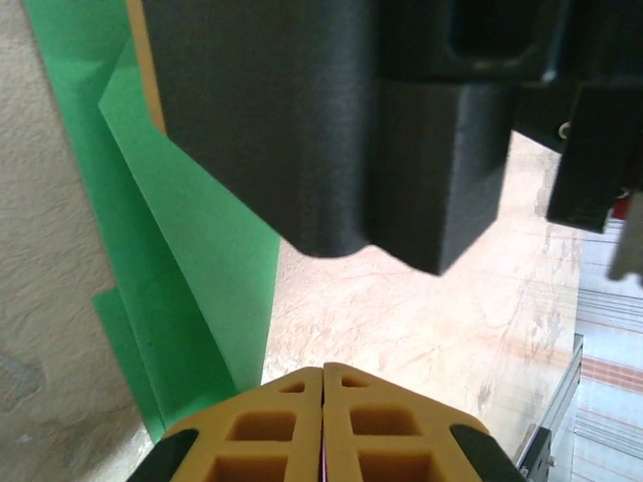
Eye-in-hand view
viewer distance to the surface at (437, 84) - 3.5 centimeters
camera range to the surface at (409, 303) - 17.6 centimeters
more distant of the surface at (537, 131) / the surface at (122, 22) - the surface at (537, 131)
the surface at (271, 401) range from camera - 7.3 centimeters
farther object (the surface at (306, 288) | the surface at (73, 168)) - the surface at (306, 288)
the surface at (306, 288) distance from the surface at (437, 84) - 9.7 centimeters
